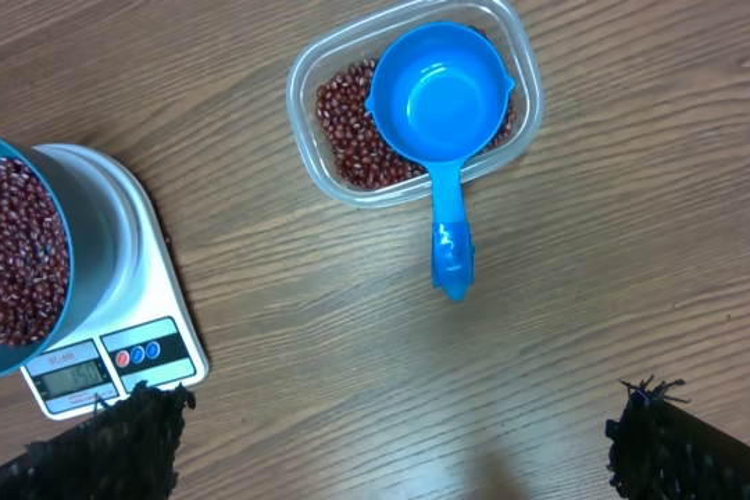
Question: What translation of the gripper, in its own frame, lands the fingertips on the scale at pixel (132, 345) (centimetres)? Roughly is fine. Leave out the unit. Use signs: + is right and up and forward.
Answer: [-23, -16, 23]

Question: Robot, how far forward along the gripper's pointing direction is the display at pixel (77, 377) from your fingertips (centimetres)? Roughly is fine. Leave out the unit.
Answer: 23

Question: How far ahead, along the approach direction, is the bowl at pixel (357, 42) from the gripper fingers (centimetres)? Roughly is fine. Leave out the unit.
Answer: 25

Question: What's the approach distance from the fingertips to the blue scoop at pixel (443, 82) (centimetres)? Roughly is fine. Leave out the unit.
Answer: 27

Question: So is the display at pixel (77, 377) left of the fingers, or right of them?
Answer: left

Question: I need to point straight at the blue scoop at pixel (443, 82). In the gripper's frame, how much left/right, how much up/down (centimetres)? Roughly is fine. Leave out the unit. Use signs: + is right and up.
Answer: [3, 5]

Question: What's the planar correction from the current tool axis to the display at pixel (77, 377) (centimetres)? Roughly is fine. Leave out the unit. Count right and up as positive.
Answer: [-28, -19]

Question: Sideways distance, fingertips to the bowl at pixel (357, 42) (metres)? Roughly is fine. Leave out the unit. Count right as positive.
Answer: -0.03

